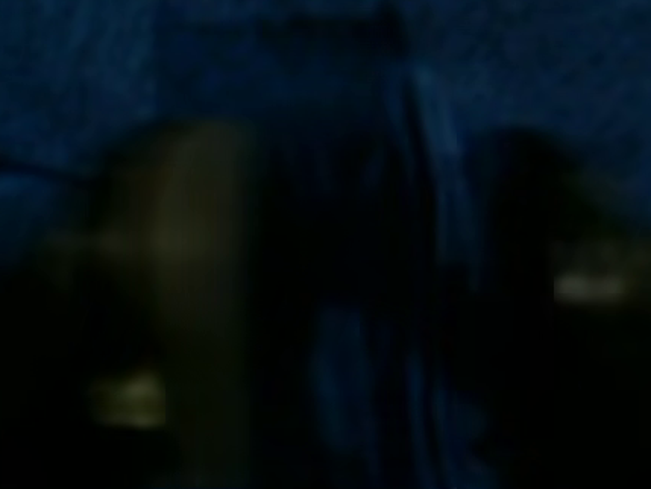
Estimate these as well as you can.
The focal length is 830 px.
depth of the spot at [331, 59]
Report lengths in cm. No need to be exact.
11 cm
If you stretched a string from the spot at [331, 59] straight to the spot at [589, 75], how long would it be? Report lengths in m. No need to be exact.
0.03 m
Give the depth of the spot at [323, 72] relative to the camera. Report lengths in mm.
115 mm
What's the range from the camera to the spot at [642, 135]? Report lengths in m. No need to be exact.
0.10 m
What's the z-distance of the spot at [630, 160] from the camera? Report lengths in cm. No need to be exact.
10 cm
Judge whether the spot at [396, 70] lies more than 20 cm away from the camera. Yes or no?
no
